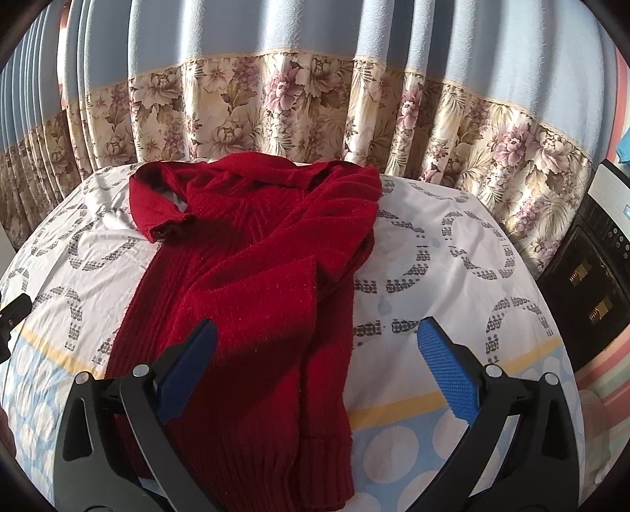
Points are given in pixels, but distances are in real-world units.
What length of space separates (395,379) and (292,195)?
28.3cm

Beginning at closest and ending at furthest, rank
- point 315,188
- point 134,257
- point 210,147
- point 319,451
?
point 319,451 < point 134,257 < point 315,188 < point 210,147

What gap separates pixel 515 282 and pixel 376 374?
0.279 meters

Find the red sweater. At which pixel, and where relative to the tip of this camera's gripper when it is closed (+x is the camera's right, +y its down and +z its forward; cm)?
(256, 275), offset (-4.6, -1.9, 5.4)

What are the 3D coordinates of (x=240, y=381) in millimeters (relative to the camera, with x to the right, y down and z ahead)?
(-47, 82, 134)

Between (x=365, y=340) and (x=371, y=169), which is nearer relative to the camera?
(x=365, y=340)

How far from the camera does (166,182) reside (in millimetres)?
347

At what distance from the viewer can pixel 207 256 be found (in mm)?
255

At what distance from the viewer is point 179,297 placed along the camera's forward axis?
0.701 ft

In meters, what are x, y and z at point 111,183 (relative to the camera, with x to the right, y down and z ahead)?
(-0.477, -0.162, 0.401)

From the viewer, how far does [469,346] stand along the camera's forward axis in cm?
20.6

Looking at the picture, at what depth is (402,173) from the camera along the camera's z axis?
0.584 metres

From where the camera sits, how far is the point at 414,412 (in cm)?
15.8

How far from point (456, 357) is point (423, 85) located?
1.929 feet

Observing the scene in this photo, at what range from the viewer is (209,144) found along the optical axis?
0.572 m

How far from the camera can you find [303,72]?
17.32 inches

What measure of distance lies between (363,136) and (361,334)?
0.474 m

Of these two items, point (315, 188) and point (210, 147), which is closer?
point (315, 188)
